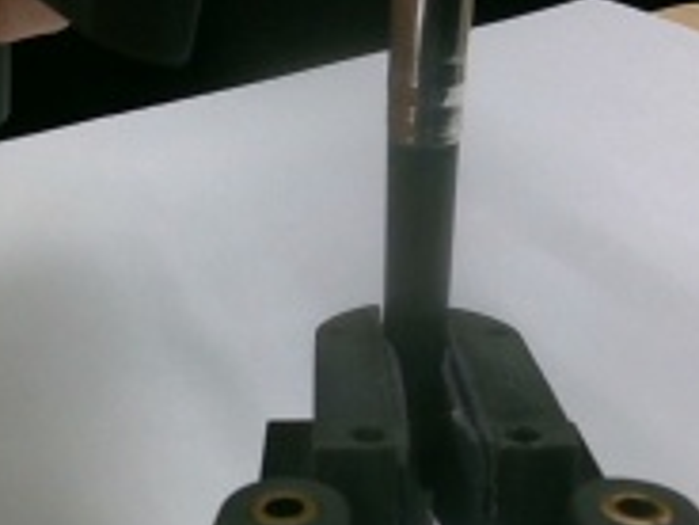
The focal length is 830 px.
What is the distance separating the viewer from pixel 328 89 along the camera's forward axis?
0.52 metres

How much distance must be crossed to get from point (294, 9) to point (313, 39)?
3.9 cm

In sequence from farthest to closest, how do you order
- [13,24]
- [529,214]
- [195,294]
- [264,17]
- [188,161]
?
[264,17] > [188,161] > [529,214] > [195,294] > [13,24]

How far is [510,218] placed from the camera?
0.38 meters

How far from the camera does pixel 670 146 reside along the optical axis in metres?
0.42

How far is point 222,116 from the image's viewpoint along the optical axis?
19.92 inches

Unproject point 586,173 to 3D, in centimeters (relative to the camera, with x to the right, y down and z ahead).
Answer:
(11.5, -4.3, 40.6)

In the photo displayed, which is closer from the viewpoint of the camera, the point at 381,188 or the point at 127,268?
the point at 127,268

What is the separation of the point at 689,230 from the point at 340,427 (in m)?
0.31

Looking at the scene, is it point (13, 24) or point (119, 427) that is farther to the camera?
point (119, 427)

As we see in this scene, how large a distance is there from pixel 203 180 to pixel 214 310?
117 mm

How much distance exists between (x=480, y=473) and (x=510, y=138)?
0.38m

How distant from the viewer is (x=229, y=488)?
259 millimetres

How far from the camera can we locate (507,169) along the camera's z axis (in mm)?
416

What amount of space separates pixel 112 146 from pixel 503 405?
1.433ft

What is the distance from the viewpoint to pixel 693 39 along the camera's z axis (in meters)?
0.53

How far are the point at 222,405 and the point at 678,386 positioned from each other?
0.518ft

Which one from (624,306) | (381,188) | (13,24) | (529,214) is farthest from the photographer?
(381,188)

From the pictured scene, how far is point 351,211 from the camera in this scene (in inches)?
15.63

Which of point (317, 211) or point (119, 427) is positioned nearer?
point (119, 427)

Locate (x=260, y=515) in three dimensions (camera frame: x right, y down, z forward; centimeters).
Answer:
(-0.7, 2.1, 6.8)

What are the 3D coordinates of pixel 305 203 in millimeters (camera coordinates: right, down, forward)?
(-21, -28, 406)

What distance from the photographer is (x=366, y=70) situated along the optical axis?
21.31 inches
